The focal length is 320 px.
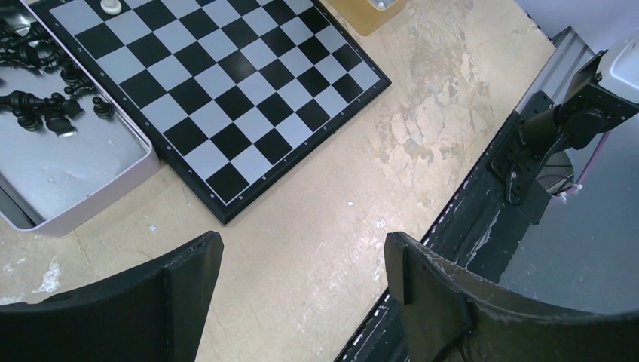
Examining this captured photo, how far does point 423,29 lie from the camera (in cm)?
49.8

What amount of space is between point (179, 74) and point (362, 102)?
0.211 m

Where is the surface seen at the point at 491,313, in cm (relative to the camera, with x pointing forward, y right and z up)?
(6.3, 3.3, -2.5)

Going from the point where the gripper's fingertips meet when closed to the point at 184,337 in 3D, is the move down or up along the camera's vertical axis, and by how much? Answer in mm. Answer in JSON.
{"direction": "down", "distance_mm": 26}

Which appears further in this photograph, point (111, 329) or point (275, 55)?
point (275, 55)

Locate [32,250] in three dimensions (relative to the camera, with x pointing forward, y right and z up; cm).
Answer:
(27.6, -25.1, -5.7)

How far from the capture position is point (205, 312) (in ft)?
0.416

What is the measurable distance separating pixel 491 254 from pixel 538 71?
0.361m

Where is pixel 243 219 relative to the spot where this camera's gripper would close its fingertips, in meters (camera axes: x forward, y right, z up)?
(0.193, -0.078, -0.012)

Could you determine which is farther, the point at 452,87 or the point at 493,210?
the point at 452,87

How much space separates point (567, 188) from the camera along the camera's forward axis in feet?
1.629

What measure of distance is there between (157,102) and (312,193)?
0.613 ft

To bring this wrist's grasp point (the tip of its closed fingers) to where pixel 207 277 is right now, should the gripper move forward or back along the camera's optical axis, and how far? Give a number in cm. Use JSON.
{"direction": "back", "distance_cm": 2.1}

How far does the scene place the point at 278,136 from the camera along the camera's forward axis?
358 millimetres

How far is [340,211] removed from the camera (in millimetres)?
379

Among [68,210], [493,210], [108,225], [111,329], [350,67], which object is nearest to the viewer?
[111,329]

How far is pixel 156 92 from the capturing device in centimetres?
32.7

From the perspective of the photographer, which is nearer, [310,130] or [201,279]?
[201,279]

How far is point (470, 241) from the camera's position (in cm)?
42.1

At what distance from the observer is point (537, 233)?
0.459 m

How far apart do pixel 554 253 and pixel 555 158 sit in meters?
0.151

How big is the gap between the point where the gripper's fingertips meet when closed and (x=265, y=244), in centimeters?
20.5

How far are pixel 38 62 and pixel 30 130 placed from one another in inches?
2.63

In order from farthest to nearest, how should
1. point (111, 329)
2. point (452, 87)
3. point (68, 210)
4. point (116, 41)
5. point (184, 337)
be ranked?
1. point (452, 87)
2. point (116, 41)
3. point (68, 210)
4. point (184, 337)
5. point (111, 329)

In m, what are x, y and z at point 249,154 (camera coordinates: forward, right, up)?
(0.343, -0.079, 0.032)

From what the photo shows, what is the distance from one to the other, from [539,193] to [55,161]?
598 millimetres

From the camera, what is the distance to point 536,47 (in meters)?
0.581
